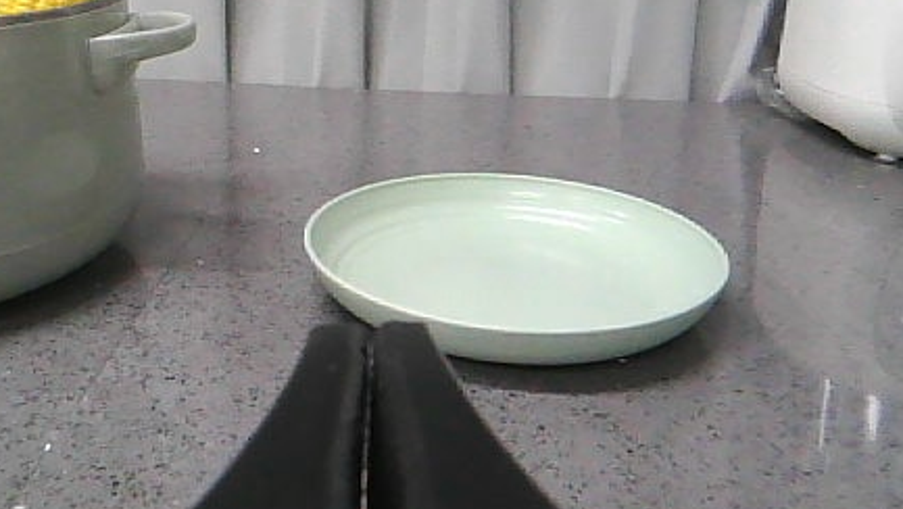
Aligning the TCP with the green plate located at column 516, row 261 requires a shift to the right.
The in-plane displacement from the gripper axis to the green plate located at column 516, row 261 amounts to 7 centimetres right and 17 centimetres down.
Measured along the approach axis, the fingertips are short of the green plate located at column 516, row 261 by 36 centimetres.
